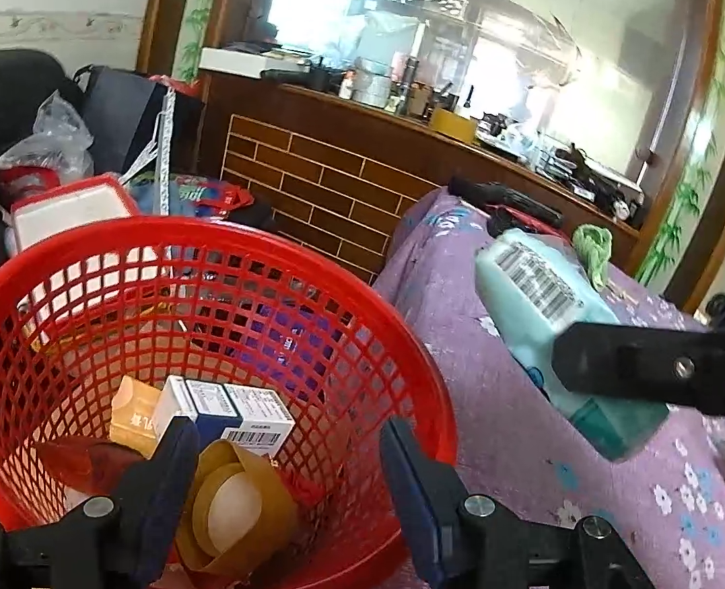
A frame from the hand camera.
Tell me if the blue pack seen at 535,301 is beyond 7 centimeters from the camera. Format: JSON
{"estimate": true}
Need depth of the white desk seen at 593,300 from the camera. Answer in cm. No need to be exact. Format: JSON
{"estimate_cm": null}
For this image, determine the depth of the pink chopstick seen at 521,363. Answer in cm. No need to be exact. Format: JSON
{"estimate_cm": null}
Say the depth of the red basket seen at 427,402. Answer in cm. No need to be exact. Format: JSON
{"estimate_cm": 18}
